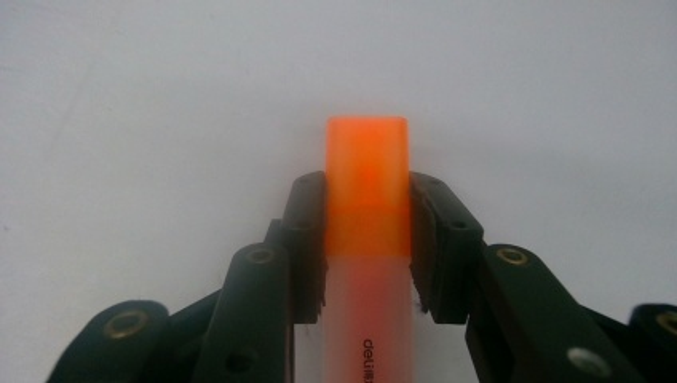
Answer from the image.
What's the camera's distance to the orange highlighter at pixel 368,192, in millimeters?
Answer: 99 mm.
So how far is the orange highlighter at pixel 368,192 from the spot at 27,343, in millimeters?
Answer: 123 mm.
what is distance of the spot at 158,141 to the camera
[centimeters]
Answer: 14.0 cm.
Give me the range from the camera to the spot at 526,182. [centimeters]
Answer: 14.2 cm.
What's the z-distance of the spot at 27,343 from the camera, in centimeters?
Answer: 11.4 cm.
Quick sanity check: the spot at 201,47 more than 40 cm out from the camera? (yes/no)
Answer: No.
